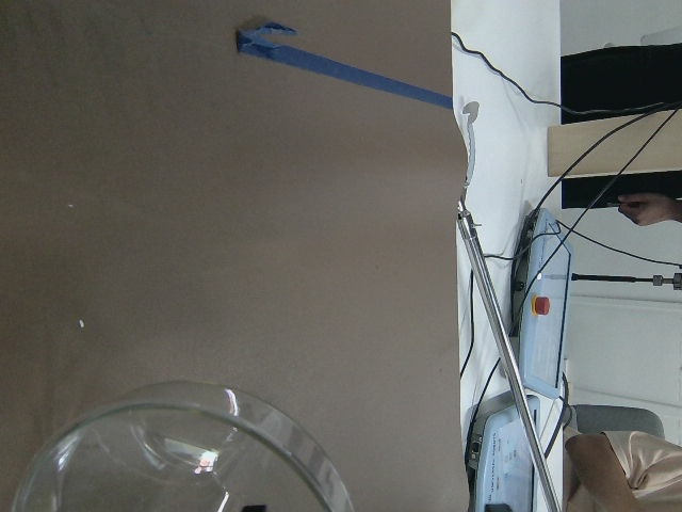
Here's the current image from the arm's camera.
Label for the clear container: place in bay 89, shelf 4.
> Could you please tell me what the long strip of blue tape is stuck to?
The blue tape is on the brown surface.
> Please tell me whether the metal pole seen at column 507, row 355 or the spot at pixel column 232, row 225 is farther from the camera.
metal pole seen at column 507, row 355
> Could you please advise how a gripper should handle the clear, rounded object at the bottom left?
Gently, with a light grip
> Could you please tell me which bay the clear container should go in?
The clear container should go in bay 89.
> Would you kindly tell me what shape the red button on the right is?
The red button looks round.
